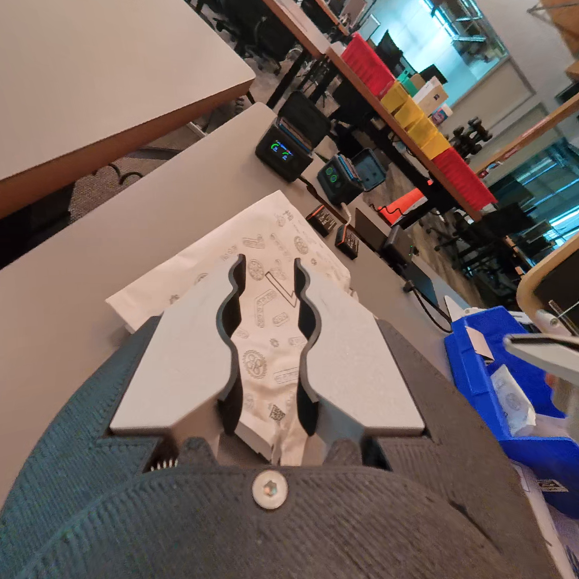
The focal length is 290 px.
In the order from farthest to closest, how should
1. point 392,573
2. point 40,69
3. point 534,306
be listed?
point 534,306, point 40,69, point 392,573

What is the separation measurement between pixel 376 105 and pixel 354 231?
1.228 meters

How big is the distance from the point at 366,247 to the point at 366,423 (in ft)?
1.587

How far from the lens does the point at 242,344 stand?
0.198 meters

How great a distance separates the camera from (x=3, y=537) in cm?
4.5

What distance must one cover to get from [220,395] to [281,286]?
18.7 centimetres

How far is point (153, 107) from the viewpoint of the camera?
0.882 feet

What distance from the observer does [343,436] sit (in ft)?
0.226

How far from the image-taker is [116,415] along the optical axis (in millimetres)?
64

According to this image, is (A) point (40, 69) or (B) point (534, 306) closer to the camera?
(A) point (40, 69)

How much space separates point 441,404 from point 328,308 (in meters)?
0.043

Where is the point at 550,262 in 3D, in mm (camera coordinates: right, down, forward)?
(399, -42, 470)

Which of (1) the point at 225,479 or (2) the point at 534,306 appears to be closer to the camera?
(1) the point at 225,479

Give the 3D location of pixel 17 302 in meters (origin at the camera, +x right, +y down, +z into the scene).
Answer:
(-0.144, 0.007, 0.147)

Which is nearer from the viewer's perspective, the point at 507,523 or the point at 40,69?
the point at 507,523

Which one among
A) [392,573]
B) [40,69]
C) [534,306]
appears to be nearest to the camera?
[392,573]

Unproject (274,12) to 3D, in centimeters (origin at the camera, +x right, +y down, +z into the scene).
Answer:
(-7.0, -120.6, 127.4)

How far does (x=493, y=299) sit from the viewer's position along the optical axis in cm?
493.5

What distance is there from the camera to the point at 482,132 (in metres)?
1.855

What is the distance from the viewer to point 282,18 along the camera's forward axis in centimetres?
127.7

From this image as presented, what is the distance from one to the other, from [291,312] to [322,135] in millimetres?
326

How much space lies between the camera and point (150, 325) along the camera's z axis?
9.0cm

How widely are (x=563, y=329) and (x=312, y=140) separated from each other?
0.491 m
